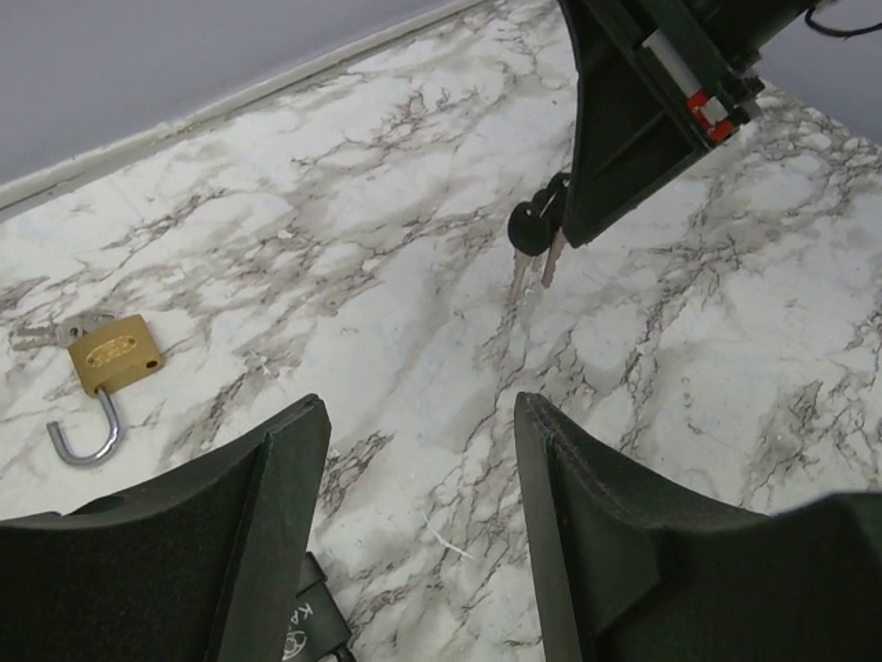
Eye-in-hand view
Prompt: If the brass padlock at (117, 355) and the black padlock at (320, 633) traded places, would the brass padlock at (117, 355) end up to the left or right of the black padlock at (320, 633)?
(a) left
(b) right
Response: b

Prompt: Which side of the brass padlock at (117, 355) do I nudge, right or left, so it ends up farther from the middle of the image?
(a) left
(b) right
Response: b

